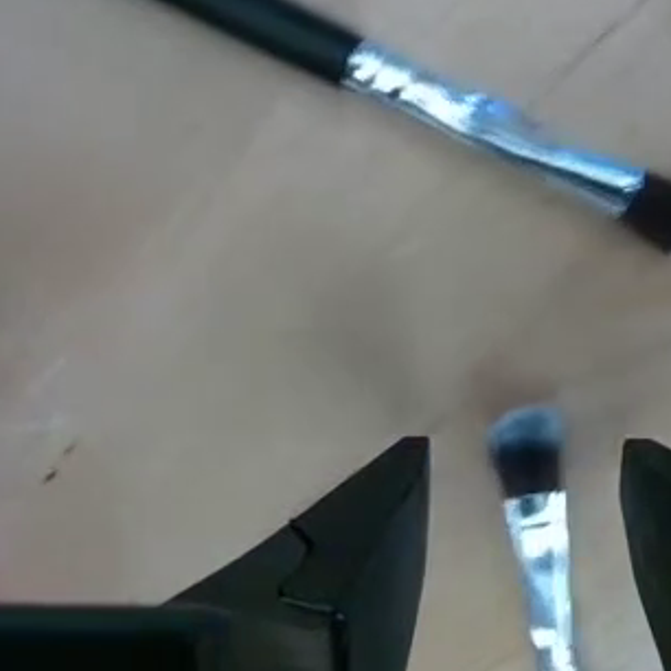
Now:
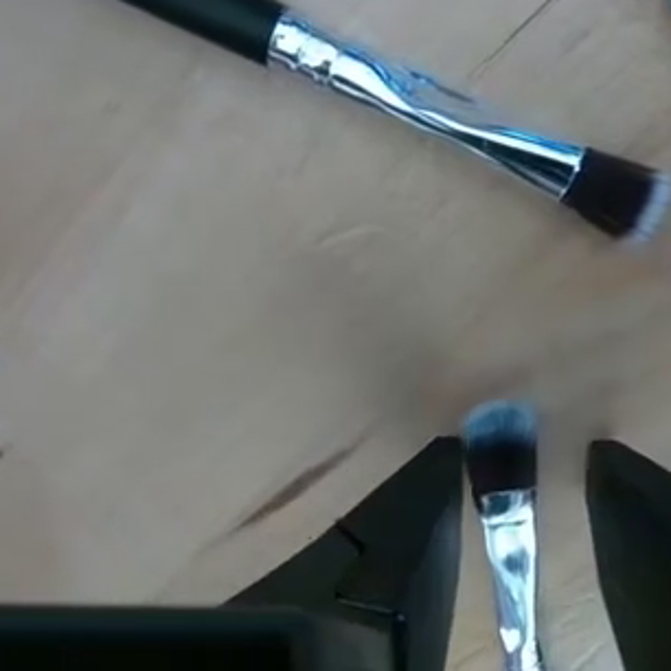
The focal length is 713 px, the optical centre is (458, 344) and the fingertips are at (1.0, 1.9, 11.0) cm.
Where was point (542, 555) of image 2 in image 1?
[576, 556]
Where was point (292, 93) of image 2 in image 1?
[361, 113]
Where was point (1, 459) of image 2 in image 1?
[70, 453]
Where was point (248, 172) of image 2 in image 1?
[317, 188]
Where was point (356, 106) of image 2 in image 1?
[421, 128]
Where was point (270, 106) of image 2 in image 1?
[340, 125]
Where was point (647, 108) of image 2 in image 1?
out of view
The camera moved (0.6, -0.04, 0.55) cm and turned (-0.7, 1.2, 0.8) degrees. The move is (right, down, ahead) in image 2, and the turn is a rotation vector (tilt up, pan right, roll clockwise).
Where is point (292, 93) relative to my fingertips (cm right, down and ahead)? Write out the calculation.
In image 1: (361, 113)
Lens distortion: small
With the camera's turn undone = (361, 113) rotated by (0.7, -1.2, -0.8) degrees = (342, 104)
Disparity in x = 342 - 292 = 50 px
Pixels from centre = 342 - 458 = -116 px
Depth = (focal length * move right - pixels from centre * move ahead) / disparity = (713 * 0.6 - (-116) * 0.55) / 50 = (427.8 - (-63.8)) / 50 = 491.6 / 50 = 9.8 cm
Right of the camera = (x - centre x) * depth / focal length = (292 - 458) * 9.8 / 713 = -2.3 cm
Down from the camera = (y - centre y) * depth / focal length = (93 - 344) * 9.8 / 713 = -3.4 cm
From the fingertips = (right, down, depth) - fingertips = (-2.3, -3.4, 9.8) - (1.0, 1.9, 11.0) = (-3.3, -5.3, -1.2) cm
Between the fingers? no
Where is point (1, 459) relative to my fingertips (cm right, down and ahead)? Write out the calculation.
In image 1: (70, 453)
Lens distortion: small
With the camera's turn undone = (70, 453) rotated by (0.7, -1.2, -0.8) degrees = (53, 451)
Disparity in x = 53 - 1 = 52 px
Pixels from centre = 53 - 458 = -405 px
Depth = (focal length * move right - pixels from centre * move ahead) / disparity = (713 * 0.6 - (-405) * 0.55) / 52 = (427.8 - (-222.75)) / 52 = 650.55 / 52 = 12.5 cm
Right of the camera = (x - centre x) * depth / focal length = (1 - 458) * 12.5 / 713 = -8.0 cm
Down from the camera = (y - centre y) * depth / focal length = (459 - 344) * 12.5 / 713 = 2.0 cm
From the fingertips = (right, down, depth) - fingertips = (-8.0, 2.0, 12.5) - (1.0, 1.9, 11.0) = (-9.0, 0.1, 1.5) cm
Between the fingers? no
